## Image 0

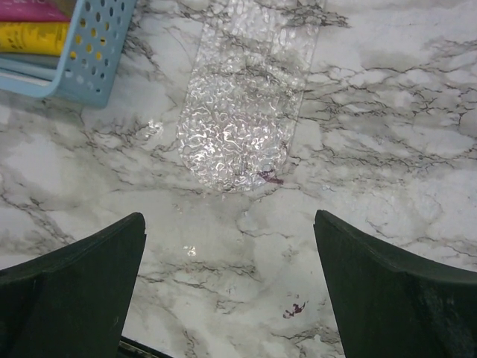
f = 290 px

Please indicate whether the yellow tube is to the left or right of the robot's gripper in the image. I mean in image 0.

left

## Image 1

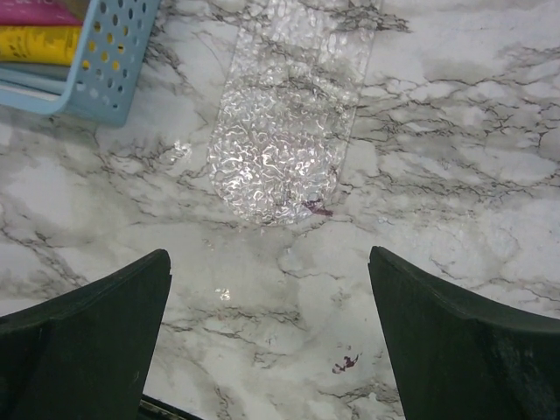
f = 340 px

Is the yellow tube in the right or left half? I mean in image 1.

left

